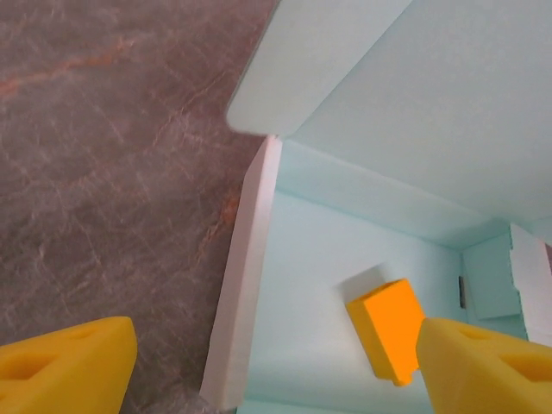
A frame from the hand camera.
Query: is the box at (x=401, y=166) on the left of the claw?
Result: No
Query: Quick one: is the gripper right or left of the small orange block at (x=388, y=316) in the frame?
Result: Left
Query: Assess: does a 0.14 meters forward motion of the gripper leave the fingertips short of the small orange block at (x=388, y=316)?
Result: No
Query: If the small orange block at (x=388, y=316) is your reference, is the box at (x=401, y=166) up or down in this image?
Result: Up
